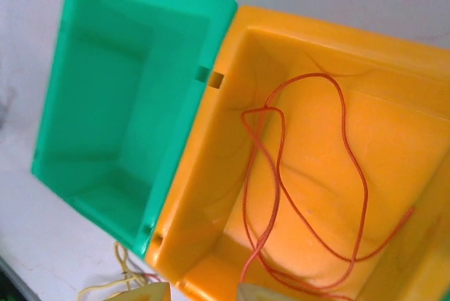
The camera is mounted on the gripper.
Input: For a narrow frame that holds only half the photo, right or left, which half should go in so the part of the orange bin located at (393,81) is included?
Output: Right
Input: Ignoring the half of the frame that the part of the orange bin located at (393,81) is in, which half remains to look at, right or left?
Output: Left
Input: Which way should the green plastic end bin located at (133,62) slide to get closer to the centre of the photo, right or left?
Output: Right
